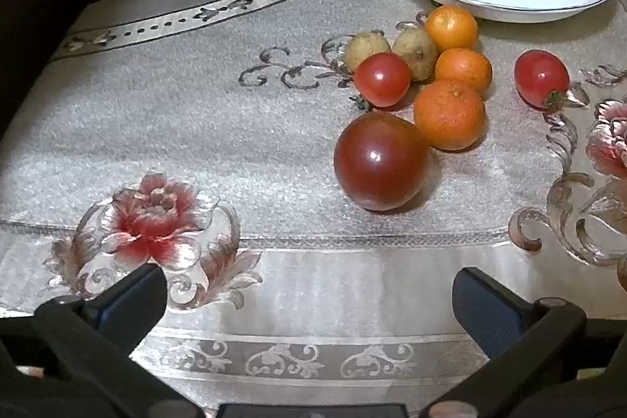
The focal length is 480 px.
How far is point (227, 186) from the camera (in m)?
0.230
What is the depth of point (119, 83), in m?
0.291
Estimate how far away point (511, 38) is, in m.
0.285
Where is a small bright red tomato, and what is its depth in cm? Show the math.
Pixel: (383, 74)
Opposite edges: (365, 60), (402, 97)
Size in pixels = √((402 − 365)² + (97 − 60)²) = 52 px
Physical size ≈ 2.7 cm
Depth = focal length × physical size / size in pixels = 480 × 2.7 / 52 = 24.9 cm
